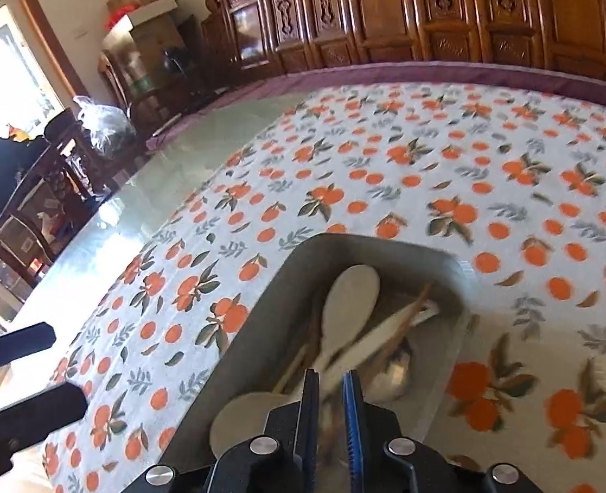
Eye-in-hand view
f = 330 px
What's the distance between the spot at pixel [256, 201] and the spot at pixel [211, 423]?
(1) 28 cm
(2) 43 cm
Answer: 1
What's the distance between the spot at pixel [294, 462] and the spot at pixel [205, 198]?
(1) 23 cm
(2) 12 cm
(3) 44 cm
Answer: 3
What's the distance between the spot at pixel [503, 111] and the spot at pixel [116, 381]?
(1) 59 cm
(2) 99 cm
(3) 21 cm
(4) 35 cm
Answer: 1
Estimate depth: the spot at pixel [294, 462].
(1) 7 cm
(2) 4 cm
(3) 5 cm
Answer: 1
In terms of depth, which comes first from the camera: the spot at pixel [256, 201] or the spot at pixel [116, 381]?
(1) the spot at pixel [116, 381]
(2) the spot at pixel [256, 201]
Answer: 1
What distance is the spot at pixel [205, 198] from the camera at?
(1) 25 cm
(2) 47 cm
Answer: 2
quick check: the spot at pixel [211, 423] or the spot at pixel [503, 111] closer to cam?
(1) the spot at pixel [211, 423]
(2) the spot at pixel [503, 111]
Answer: 1
